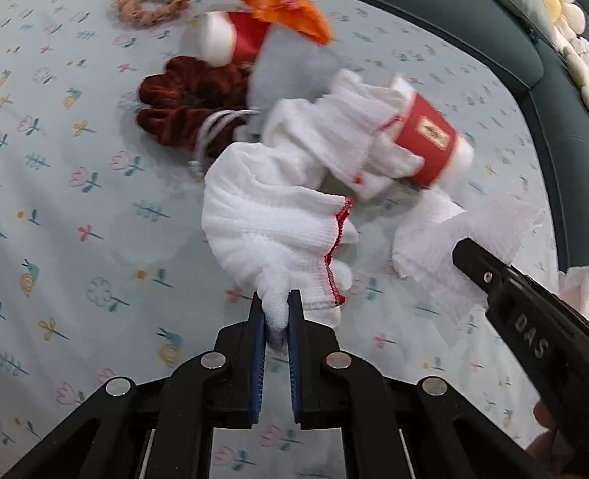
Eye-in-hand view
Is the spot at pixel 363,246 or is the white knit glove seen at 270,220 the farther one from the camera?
the spot at pixel 363,246
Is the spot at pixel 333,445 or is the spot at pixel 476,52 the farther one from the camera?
the spot at pixel 476,52
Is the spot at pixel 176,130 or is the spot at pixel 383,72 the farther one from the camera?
the spot at pixel 383,72
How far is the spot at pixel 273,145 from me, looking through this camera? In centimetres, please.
16.3 cm.
